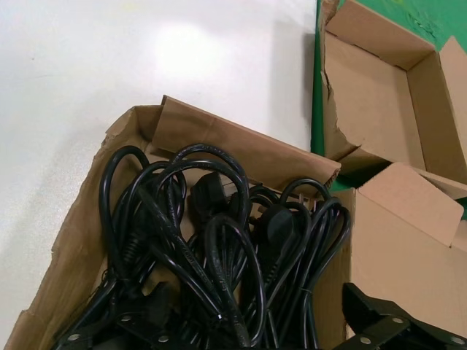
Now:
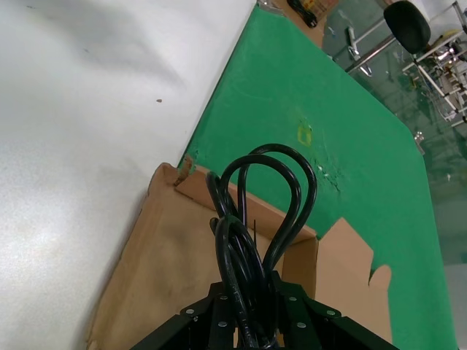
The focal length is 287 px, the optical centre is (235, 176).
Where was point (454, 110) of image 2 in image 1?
out of view
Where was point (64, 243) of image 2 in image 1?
[274, 62]
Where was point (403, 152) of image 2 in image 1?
out of view
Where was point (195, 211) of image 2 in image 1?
[340, 45]
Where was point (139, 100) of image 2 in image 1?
out of view
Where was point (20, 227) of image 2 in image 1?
[249, 52]
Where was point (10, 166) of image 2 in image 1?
[228, 20]
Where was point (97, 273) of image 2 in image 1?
[298, 79]
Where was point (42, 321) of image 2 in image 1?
[282, 101]
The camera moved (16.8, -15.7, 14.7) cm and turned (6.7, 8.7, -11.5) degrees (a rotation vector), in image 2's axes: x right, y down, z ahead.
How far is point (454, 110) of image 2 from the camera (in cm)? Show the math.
Same point in image 1: out of view, so can't triangulate
Depth ≈ 397.1 cm
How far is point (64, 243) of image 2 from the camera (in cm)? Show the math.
Same point in image 1: (274, 62)
Lens distortion: small
With the camera's turn undone = (274, 62) rotated by (-6.7, -8.7, 11.5) degrees = (247, 106)
Disparity in x = 247 − 64 = 183 px
Pixels from centre = 247 − 235 = 12 px
Depth = (focal length × move right − pixels from centre × move ahead) ÷ disparity = (287 × 16.8 − 12 × 14.7) ÷ 183 = (4821.6 − 176.4) ÷ 183 = 4645.2 ÷ 183 = 25.4 cm
